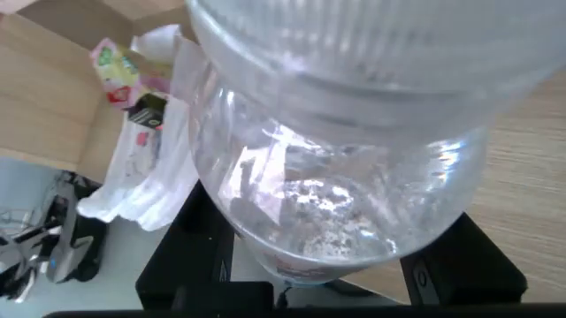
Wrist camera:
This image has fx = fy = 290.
What's the z-distance of the spot at pixel (114, 195) from the camera? 50.8 cm.
What's the 3D distance the spot at pixel (114, 195) to the spot at pixel (154, 81)? 21.4 cm.
How far does the spot at pixel (154, 81) lie from the point of view of this shot? 51.0 cm.
How far is the spot at pixel (148, 133) from where the picture was taken? 53.0 cm.
Less than 30 cm between the lens and the spot at pixel (163, 191)? (yes/no) No.
How far are the spot at pixel (148, 133) and the spot at pixel (159, 89) from each other? 8.4 cm.
